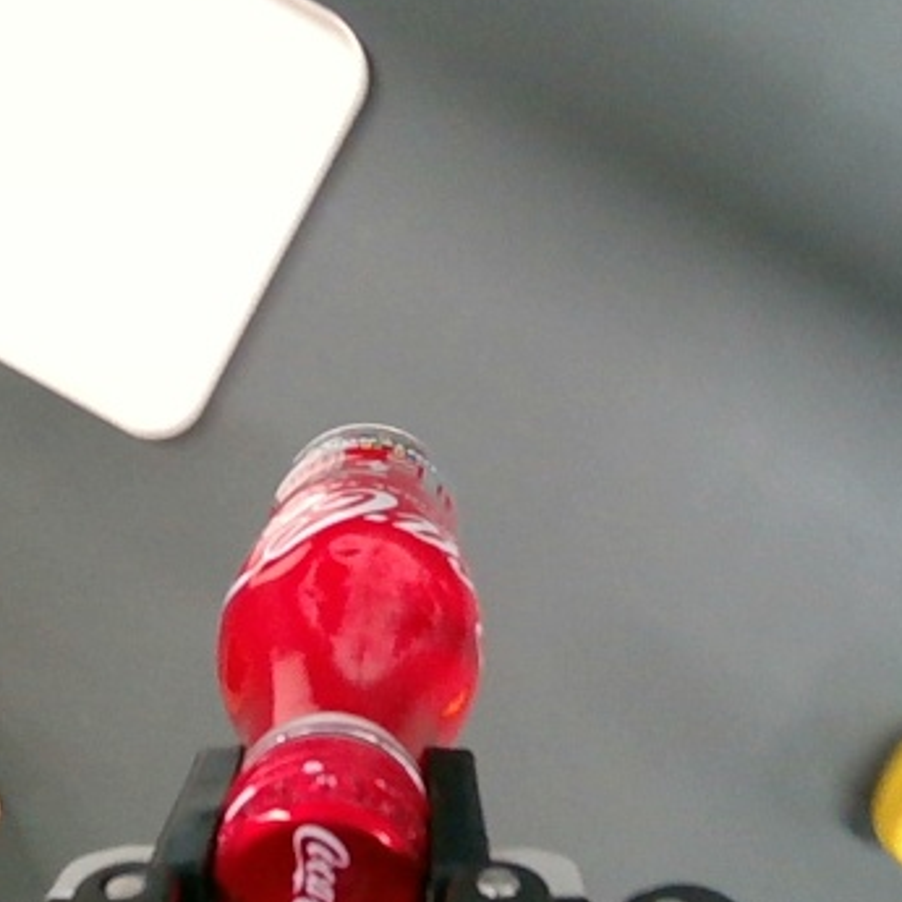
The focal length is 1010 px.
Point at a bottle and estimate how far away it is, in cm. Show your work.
Location: (349, 641)
Edges: (227, 704), (467, 710)
Size in pixels = √((467 − 227)² + (710 − 704)²) = 240 px
Real size ≈ 4.0 cm
Distance = focal length × real size / size in pixels = 1010 × 4.0 / 240 = 16.8 cm
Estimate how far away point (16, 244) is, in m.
0.601
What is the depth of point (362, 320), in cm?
59.6
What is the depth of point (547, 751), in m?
0.626
